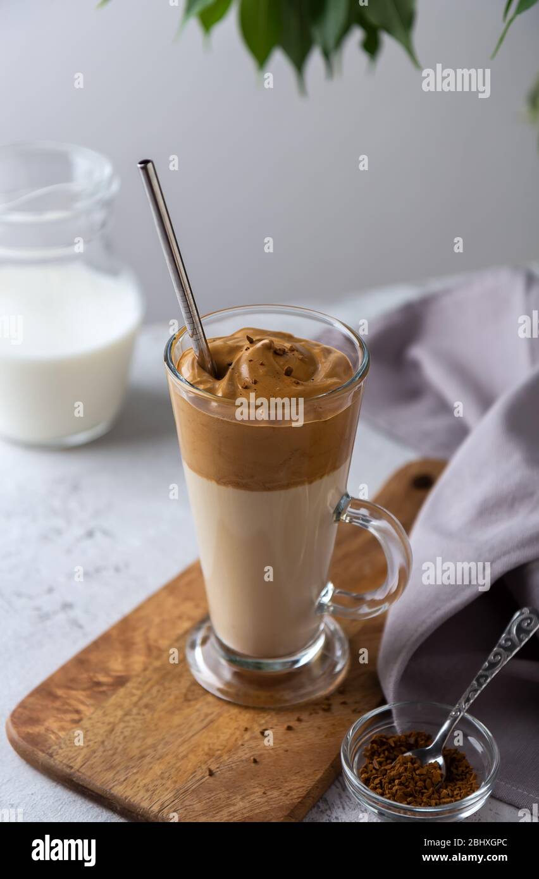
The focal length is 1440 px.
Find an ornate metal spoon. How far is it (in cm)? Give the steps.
Location: (480, 681)
Endpoints: (422, 764), (534, 609)
Apparent size = √((534 − 422)² + (764 − 609)²) = 191 px
Real size ≈ 7.4 cm
Depth = focal length × real size / apparent size = 1440 × 7.4 / 191 = 55.8 cm
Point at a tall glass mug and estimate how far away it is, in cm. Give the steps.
Location: (277, 520)
Endpoints: (270, 305), (284, 702)
Apparent size = √((284 − 270)² + (702 − 305)²) = 397 px
Real size ≈ 15.9 cm
Depth = focal length × real size / apparent size = 1440 × 15.9 / 397 = 57.7 cm
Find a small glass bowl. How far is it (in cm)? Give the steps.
Location: (428, 723)
Endpoints: (340, 750), (498, 768)
Apparent size = √((498 − 340)² + (768 − 750)²) = 159 px
Real size ≈ 6.1 cm
Depth = focal length × real size / apparent size = 1440 × 6.1 / 159 = 55.2 cm
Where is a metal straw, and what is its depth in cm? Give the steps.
Location: (177, 266)
Endpoints: (143, 159), (210, 374)
Apparent size = √((210 − 143)² + (374 − 159)²) = 225 px
Real size ≈ 8.3 cm
Depth = focal length × real size / apparent size = 1440 × 8.3 / 225 = 53.1 cm
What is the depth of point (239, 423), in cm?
52.9
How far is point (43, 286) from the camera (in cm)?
74.0
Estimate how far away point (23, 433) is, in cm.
75.0
